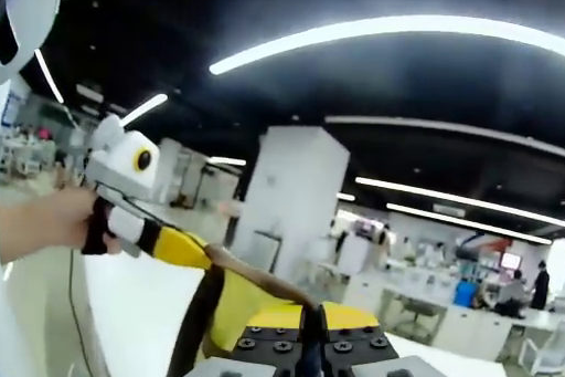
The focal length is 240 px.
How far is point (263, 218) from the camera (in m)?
3.384
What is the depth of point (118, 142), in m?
0.175
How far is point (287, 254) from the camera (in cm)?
318.7
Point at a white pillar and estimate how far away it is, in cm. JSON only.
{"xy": [300, 166], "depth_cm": 338.4}
